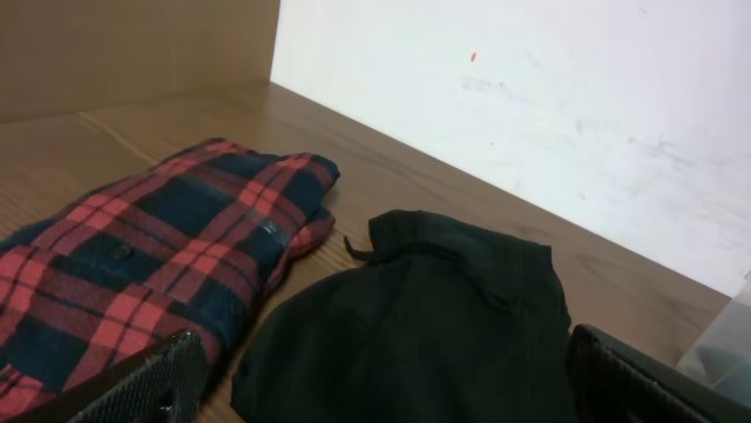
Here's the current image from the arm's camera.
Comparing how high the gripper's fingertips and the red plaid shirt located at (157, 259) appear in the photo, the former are lower.
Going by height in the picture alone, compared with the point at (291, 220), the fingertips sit lower.
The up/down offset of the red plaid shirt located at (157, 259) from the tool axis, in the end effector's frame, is 59 mm down.
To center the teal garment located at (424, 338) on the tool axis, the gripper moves 31 mm to the right and 113 mm down.
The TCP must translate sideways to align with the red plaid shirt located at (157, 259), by 138 mm to the left.
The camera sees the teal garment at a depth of 251 mm.
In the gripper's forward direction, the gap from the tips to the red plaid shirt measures 130 mm.
